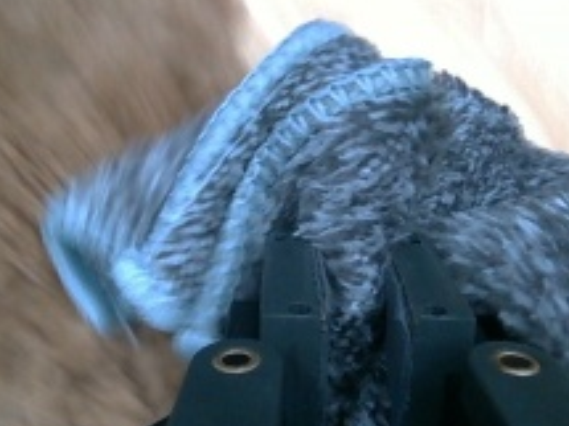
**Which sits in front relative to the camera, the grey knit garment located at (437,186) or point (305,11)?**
The grey knit garment located at (437,186)

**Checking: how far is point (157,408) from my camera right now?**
Approximately 0.201 m

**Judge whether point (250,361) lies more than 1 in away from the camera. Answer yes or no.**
Yes

